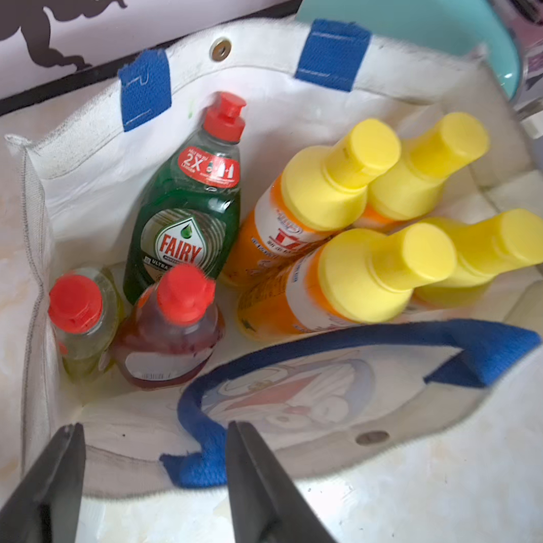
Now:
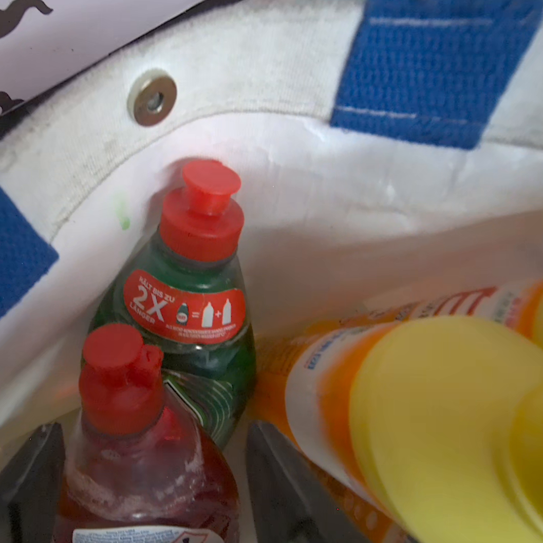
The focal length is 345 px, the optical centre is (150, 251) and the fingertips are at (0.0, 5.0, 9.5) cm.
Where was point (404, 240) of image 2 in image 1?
[321, 142]
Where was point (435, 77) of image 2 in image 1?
[336, 59]
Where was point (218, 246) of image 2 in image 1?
[233, 132]
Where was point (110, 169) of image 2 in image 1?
[195, 77]
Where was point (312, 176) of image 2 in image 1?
[285, 104]
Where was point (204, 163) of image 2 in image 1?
[231, 95]
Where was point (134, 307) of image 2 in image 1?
[184, 165]
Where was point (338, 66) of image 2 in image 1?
[299, 51]
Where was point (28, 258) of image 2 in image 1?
[164, 95]
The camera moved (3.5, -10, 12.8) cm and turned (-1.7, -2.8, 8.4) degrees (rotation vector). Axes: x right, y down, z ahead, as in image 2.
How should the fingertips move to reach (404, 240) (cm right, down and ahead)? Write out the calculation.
Match in image 1: (321, 142)
Lens distortion: small, but non-square pixels can throw off triangulation
Estimated depth ~ 13.1 cm
Right of the camera = (x - centre x) * depth / focal length = (404 - 150) * 13.1 / 345 = 9.6 cm
Down from the camera = (y - centre y) * depth / focal length = (240 - 251) * 13.1 / 345 = -0.4 cm
From the fingertips = (right, down, depth) - fingertips = (9.6, -0.4, 13.1) - (0.0, 5.0, 9.5) = (9.6, -5.4, 3.6) cm
Between the fingers? no
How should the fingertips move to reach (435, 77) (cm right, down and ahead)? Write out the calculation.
Match in image 1: (336, 59)
Lens distortion: small
Without the rotation = (336, 59) rotated by (1.7, 2.8, -8.4) degrees = (329, 12)
Disparity in x = 329 - 435 = -106 px
Pixels from centre = 329 - 150 = 179 px
Depth = (focal length * move right - pixels from centre * move ahead) / disparity = (345 * 3.5 - 179 * 12.8) / (-106) = (1207.5 - 2291.2) / (-106) = -1083.7 / (-106) = 10.2 cm
Right of the camera ~ 8.5 cm
Down from the camera ~ -4.8 cm
From the fingertips = (right, down, depth) - fingertips = (8.5, -4.8, 10.2) - (0.0, 5.0, 9.5) = (8.5, -9.8, 0.7) cm
Between the fingers? no
